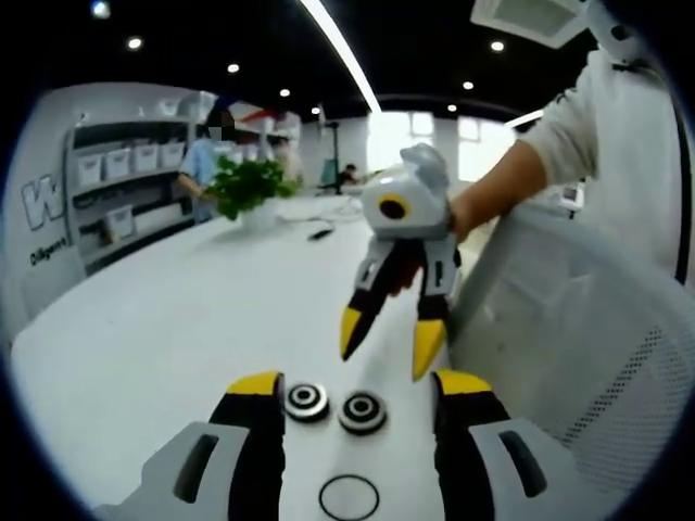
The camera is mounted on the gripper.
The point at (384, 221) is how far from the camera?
20.7 centimetres
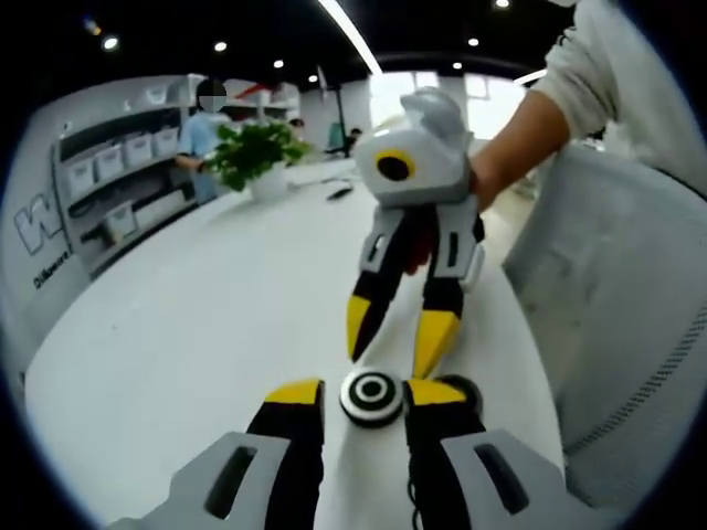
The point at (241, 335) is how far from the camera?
21.7 centimetres
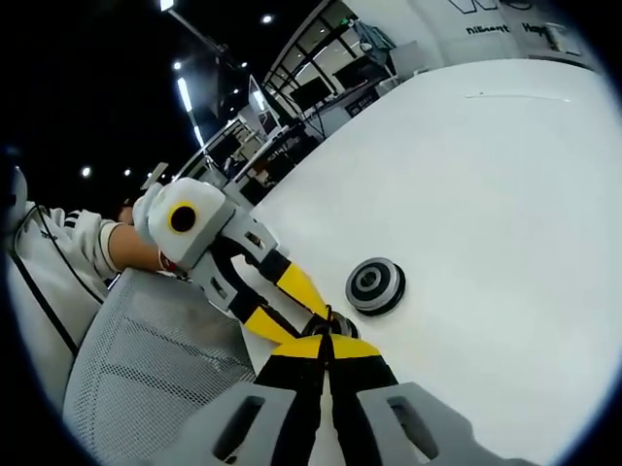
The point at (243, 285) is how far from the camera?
16.7 centimetres
